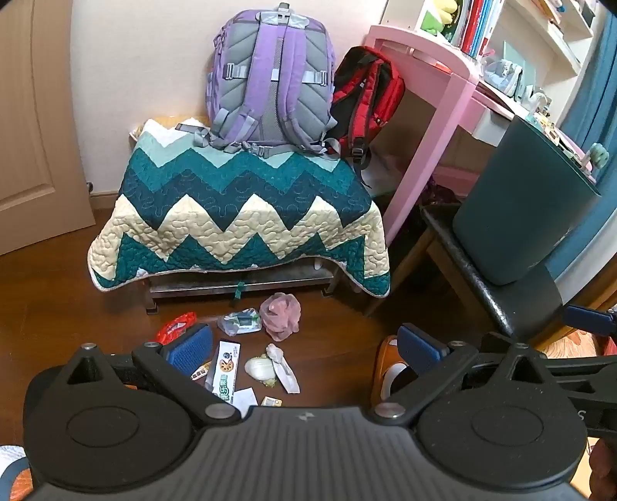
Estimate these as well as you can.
depth of the white carton at 226,370: 64.4 cm.
the zigzag quilt at 239,215 depth value: 54.7 cm.
distance the zigzag quilt at 239,215 to the white carton at 226,370: 37.5 cm.
the red backpack at 366,92 depth value: 67.5 cm.
